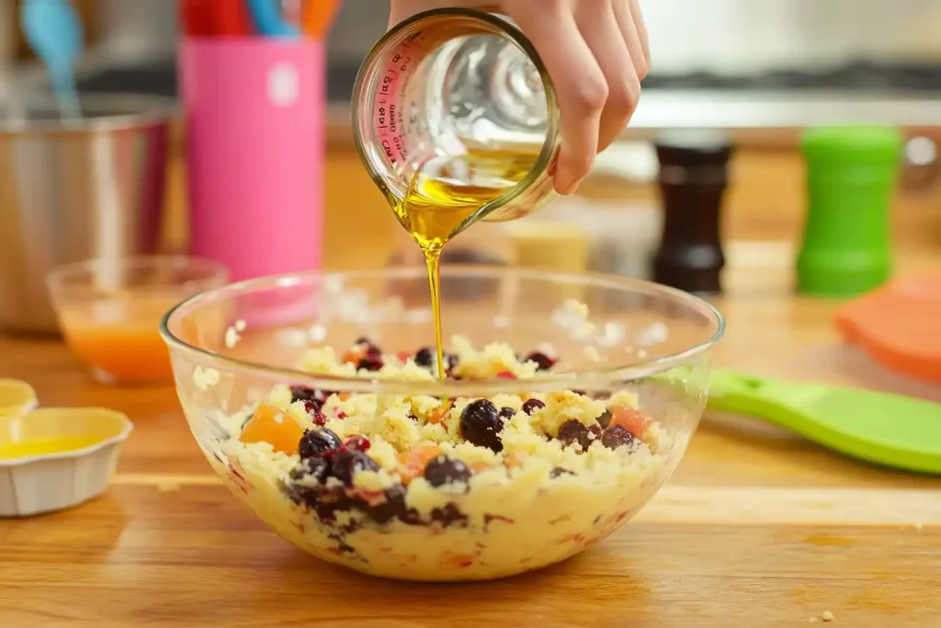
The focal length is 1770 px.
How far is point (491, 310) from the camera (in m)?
0.927
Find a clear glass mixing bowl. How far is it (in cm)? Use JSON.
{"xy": [447, 421], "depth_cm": 74.2}
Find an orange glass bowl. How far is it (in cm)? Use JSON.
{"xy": [126, 310], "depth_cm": 97.9}
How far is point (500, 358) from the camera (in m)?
0.810
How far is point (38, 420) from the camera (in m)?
0.801
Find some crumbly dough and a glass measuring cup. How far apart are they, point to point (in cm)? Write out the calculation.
Crumbly dough: at (459, 514), depth ~ 67.2 cm
Glass measuring cup: at (458, 107), depth ~ 78.8 cm
Offset across the image ~ 16.8 cm
Depth offset = 78.8 - 67.2 = 11.6 cm
Distance = sqrt(offset across the image**2 + depth offset**2) = sqrt(16.8**2 + 11.6**2) = 20.4 cm
